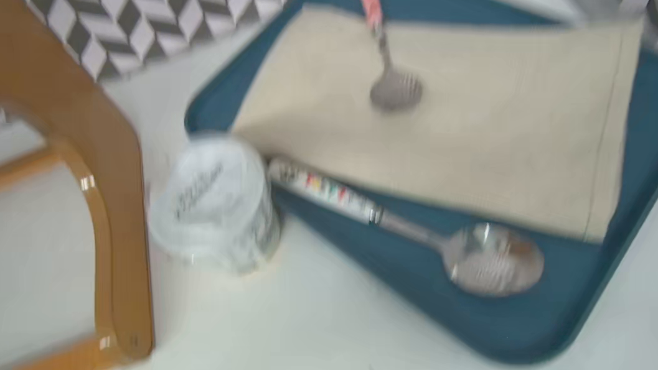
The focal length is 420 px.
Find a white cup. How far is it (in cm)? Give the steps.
Pixel: (210, 209)
Edges: (205, 261), (234, 137)
Span in the image = √((234 - 205)² + (261 - 137)²) = 127 px
Physical span ≈ 7.0 cm
Distance = focal length · physical span / span in the image = 420 · 7.0 / 127 = 23.1 cm
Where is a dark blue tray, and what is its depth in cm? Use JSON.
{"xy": [535, 324], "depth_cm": 21.6}
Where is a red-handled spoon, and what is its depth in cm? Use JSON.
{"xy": [394, 86], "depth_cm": 29.1}
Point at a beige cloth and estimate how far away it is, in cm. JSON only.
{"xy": [469, 125], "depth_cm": 26.8}
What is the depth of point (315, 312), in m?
0.252
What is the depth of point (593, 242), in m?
0.224
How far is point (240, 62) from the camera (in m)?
0.383
